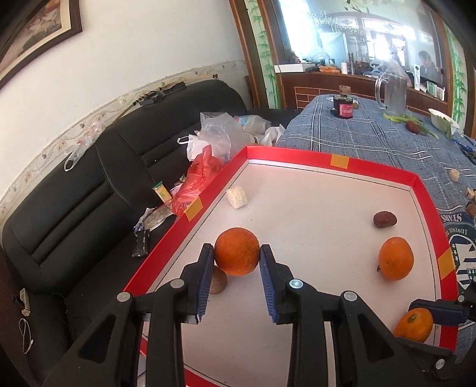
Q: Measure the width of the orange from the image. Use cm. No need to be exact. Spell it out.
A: three centimetres
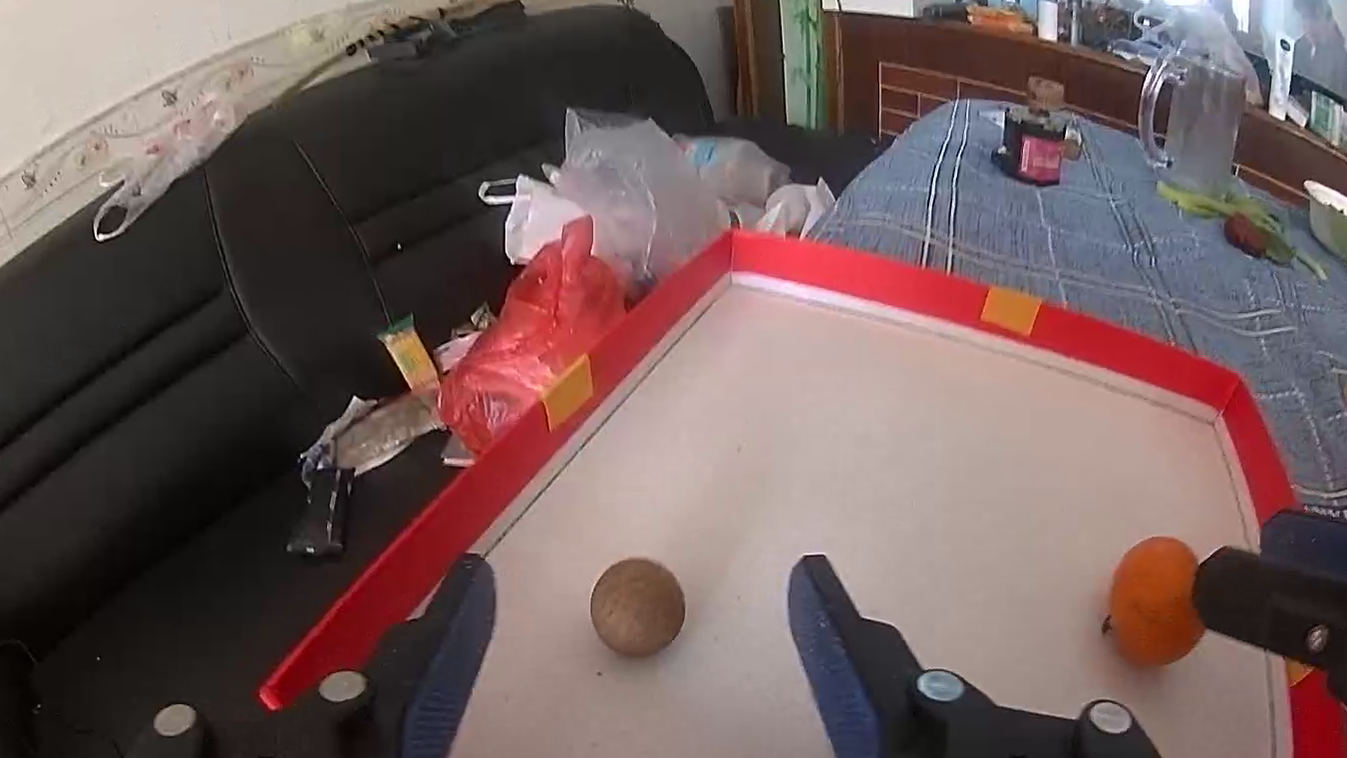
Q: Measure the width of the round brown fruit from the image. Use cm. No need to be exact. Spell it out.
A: two centimetres
